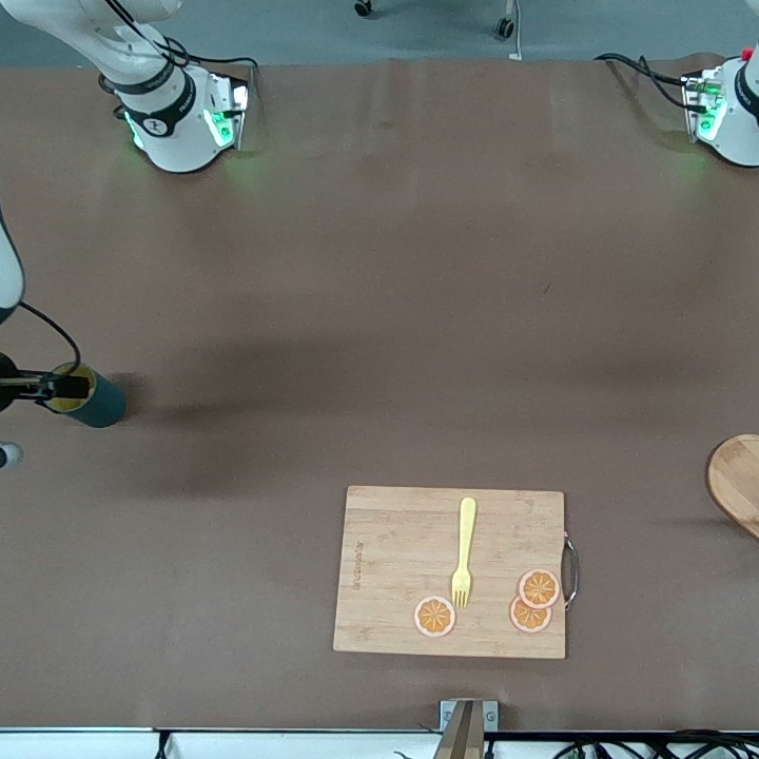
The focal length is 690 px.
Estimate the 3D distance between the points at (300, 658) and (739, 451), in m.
0.725
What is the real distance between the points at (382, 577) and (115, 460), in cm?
47.1
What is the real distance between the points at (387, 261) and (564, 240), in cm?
31.5
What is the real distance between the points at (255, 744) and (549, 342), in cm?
74.1
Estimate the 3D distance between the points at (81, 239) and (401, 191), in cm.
58.0
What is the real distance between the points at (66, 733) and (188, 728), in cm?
16.9
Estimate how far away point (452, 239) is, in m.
1.231
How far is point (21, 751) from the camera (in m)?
0.964
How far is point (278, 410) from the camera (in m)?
1.128
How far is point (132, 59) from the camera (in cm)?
106.4
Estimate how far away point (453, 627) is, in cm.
98.7
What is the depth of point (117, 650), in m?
1.000
